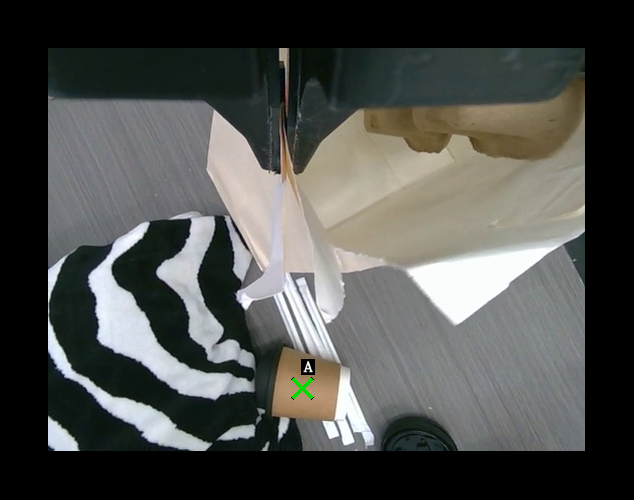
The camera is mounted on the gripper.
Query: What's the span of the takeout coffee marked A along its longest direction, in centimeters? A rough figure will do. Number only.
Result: 11
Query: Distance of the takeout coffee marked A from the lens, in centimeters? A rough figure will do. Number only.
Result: 45
